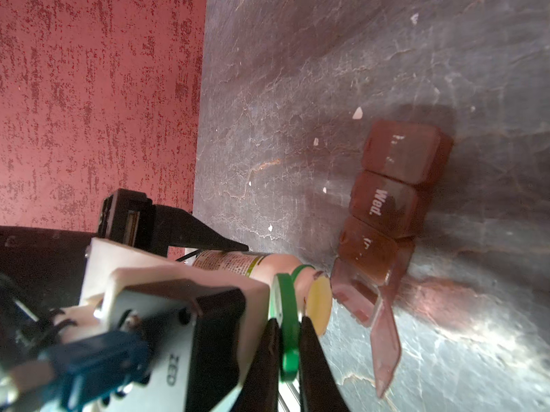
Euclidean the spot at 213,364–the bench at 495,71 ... 0.16 metres
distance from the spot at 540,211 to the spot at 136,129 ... 0.69 metres
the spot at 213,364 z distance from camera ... 0.07 metres
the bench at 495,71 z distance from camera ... 0.10 metres
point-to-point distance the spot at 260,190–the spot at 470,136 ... 0.23 metres
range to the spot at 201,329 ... 0.06 metres
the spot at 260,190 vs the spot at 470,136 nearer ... the spot at 470,136
